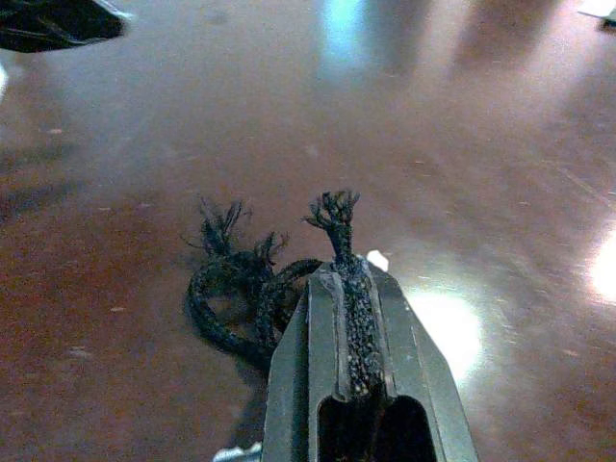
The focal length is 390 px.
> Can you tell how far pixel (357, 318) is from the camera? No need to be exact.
It's roughly 8 centimetres from the lens.
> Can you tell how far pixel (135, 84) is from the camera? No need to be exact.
It's roughly 24 centimetres from the lens.
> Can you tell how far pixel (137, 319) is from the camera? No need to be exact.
It's roughly 12 centimetres from the lens.
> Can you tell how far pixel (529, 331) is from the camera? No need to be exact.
It's roughly 12 centimetres from the lens.
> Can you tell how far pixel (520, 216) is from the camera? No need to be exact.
It's roughly 16 centimetres from the lens.
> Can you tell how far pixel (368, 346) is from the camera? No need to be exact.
It's roughly 7 centimetres from the lens.
